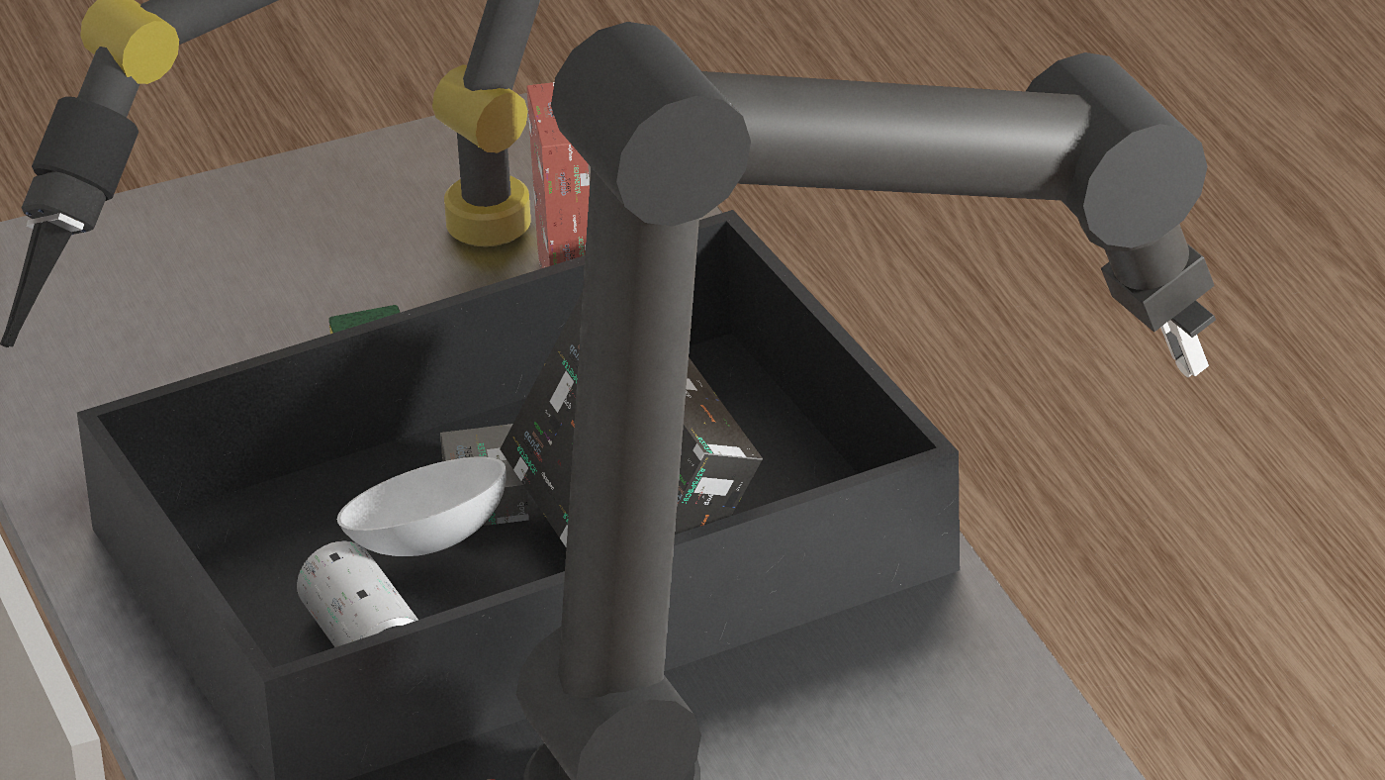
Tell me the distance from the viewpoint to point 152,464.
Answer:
4.21 m
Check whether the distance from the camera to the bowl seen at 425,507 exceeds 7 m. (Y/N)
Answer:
N
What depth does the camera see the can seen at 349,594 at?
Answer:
4.04 m
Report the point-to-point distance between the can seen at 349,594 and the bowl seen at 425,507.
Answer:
0.16 m
